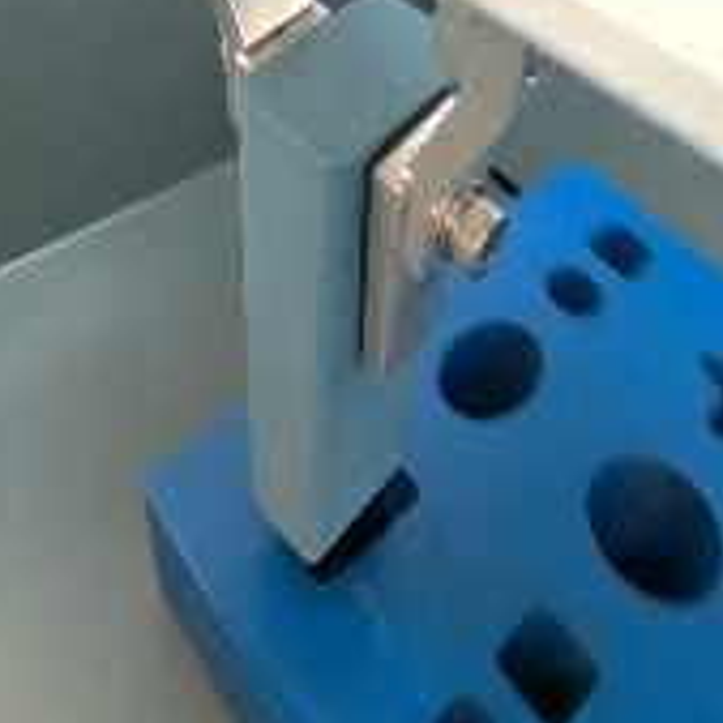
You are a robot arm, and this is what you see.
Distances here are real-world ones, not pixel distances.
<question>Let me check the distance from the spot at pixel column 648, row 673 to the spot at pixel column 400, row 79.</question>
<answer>Roughly 144 mm.</answer>
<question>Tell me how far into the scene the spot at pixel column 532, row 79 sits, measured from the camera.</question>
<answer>Looks like 97 mm.</answer>
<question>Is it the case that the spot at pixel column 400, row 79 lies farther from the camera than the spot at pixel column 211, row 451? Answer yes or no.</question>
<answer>no</answer>
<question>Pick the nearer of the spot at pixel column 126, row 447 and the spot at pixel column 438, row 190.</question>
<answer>I'd say the spot at pixel column 438, row 190.</answer>
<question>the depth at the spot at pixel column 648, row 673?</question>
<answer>Close to 191 mm.</answer>
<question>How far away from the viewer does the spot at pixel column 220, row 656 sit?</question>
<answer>The camera is 200 mm from the spot at pixel column 220, row 656.</answer>
